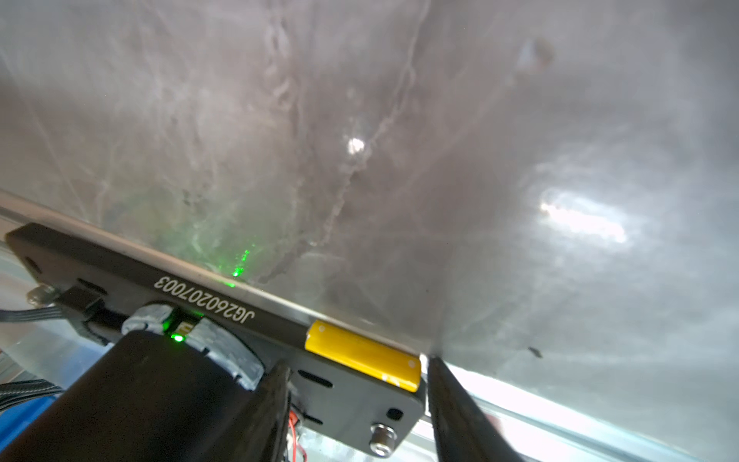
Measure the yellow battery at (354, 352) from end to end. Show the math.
True size ≈ 4.4 cm
Edges: (307, 334), (420, 377)
Apparent size = √((420 - 307)² + (377 - 334)²) = 121 px
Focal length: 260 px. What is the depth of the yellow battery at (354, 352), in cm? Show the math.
Distance from the camera = focal length · true size / apparent size = 260 · 4.4 / 121 = 9.5 cm
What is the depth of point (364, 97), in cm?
5.4
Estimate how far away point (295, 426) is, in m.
0.139
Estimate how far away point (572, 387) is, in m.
0.082
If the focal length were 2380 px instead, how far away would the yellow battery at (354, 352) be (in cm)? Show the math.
Distance from the camera = focal length · true size / apparent size = 2380 · 4.4 / 121 = 86.5 cm
